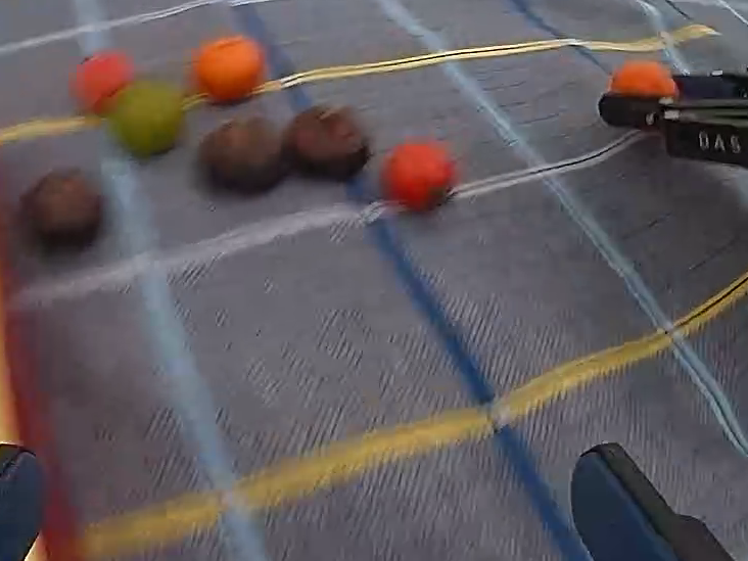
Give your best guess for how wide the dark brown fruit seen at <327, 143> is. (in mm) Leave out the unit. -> 39
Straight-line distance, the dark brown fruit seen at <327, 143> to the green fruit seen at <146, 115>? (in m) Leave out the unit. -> 0.086
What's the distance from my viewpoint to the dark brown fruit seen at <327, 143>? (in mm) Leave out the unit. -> 284
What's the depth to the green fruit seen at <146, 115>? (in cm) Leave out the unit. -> 28.2
